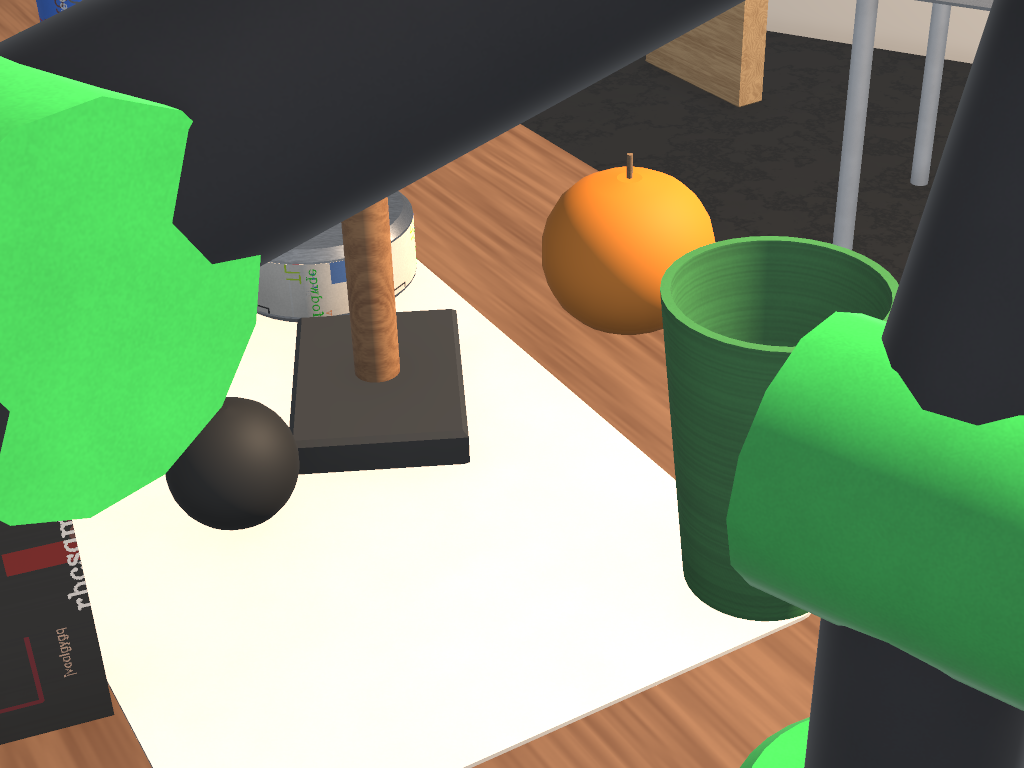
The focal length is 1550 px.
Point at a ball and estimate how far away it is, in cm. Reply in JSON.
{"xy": [237, 467], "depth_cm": 51.0}
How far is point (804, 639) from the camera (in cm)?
48.6
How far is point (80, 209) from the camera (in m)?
0.22
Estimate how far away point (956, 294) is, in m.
0.30
